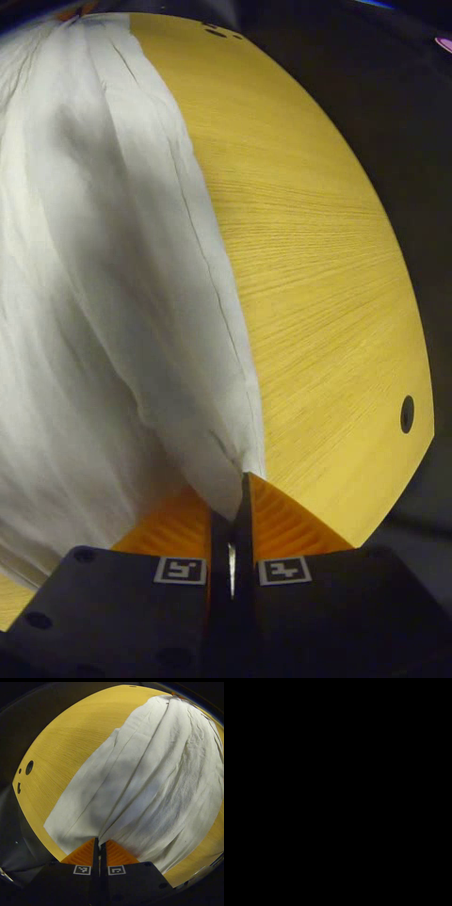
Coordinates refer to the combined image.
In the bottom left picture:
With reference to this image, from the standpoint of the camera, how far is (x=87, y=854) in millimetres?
85

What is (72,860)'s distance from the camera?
70 mm

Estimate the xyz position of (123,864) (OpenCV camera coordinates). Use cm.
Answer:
(1.3, 7.3, 7.0)

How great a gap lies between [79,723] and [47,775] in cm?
16.9

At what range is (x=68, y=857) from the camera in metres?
0.076

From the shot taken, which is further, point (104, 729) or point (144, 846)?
point (104, 729)

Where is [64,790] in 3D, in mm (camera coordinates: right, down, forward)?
(-81, -8, 157)

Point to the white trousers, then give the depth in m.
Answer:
(150,784), 0.110 m

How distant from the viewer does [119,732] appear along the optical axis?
12.9 centimetres

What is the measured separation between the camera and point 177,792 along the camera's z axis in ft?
0.336

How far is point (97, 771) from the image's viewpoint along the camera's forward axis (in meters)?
0.137

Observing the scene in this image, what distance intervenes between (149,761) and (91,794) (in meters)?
0.093

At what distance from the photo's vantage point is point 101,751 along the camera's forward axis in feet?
0.456

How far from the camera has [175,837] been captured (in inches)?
3.76

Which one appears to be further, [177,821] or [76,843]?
[76,843]

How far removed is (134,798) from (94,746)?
4.57 inches

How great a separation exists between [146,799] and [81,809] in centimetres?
9.2

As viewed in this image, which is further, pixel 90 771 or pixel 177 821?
pixel 90 771

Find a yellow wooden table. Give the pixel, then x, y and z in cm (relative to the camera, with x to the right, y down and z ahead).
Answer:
(63, 743), at (-10.4, -12.9, 17.8)
